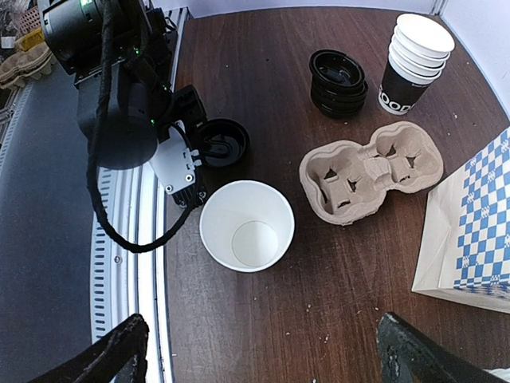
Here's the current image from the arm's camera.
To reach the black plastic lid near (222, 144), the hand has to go left.
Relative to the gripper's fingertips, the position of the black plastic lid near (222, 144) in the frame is higher.
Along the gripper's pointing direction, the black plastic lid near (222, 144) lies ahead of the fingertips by 12.6 inches.
